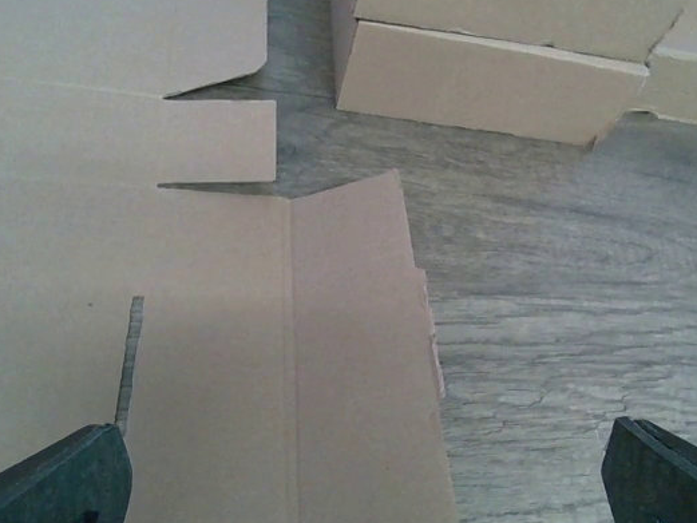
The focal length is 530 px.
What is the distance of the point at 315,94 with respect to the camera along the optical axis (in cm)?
32.3

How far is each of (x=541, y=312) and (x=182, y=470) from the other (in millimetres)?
185

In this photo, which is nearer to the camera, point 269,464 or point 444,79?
point 269,464

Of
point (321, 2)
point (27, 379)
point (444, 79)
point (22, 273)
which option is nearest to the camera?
point (27, 379)

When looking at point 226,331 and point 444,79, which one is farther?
point 444,79

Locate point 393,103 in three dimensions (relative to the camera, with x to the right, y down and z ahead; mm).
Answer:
(28, -95, 316)

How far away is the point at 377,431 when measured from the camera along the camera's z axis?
0.711 feet

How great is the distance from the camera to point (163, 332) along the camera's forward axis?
221 millimetres

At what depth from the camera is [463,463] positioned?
21.7cm

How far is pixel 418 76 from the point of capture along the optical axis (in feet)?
0.98

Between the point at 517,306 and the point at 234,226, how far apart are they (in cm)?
14.8

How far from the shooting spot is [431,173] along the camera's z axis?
30.8 cm

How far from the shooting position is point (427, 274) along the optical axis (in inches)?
10.46

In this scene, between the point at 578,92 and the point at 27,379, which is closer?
the point at 27,379

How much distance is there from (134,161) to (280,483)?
0.17 metres

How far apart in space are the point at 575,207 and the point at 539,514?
0.18 metres

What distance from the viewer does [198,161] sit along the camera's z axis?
27.1cm

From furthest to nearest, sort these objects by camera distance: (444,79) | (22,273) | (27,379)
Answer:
(444,79) → (22,273) → (27,379)

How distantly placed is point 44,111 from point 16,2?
9.4 cm

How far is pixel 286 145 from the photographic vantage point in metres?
0.29

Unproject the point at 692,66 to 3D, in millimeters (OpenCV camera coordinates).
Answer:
(241, -137, 356)

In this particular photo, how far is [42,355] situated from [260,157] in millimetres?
134

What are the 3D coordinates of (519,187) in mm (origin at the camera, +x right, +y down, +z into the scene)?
(104, -45, 316)
